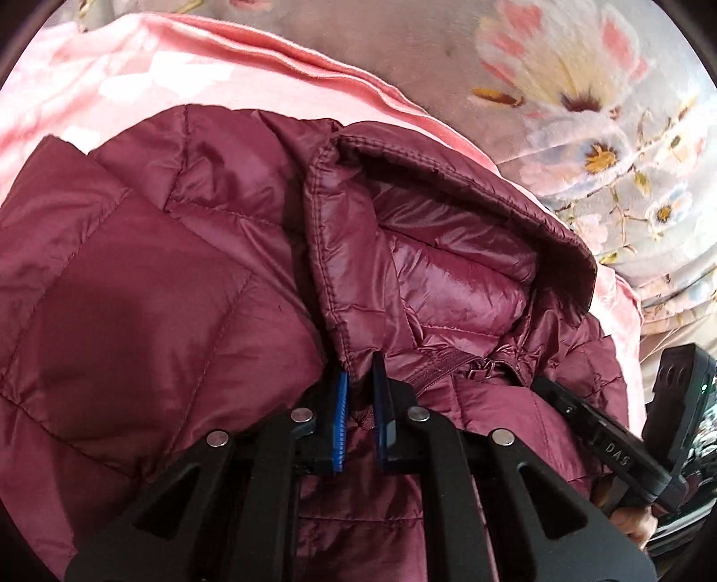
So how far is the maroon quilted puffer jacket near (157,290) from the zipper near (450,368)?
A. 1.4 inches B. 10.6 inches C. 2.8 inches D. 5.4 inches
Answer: D. 5.4 inches
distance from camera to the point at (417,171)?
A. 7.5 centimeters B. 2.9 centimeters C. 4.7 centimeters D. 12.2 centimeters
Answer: D. 12.2 centimeters
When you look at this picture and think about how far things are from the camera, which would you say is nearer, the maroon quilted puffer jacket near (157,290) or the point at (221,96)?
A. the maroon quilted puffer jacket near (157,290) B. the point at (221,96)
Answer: A. the maroon quilted puffer jacket near (157,290)
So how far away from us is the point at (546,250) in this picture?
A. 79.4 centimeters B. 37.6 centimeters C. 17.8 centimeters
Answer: C. 17.8 centimeters
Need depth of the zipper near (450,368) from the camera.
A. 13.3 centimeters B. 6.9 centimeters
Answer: A. 13.3 centimeters
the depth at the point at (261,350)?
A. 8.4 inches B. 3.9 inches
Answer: B. 3.9 inches
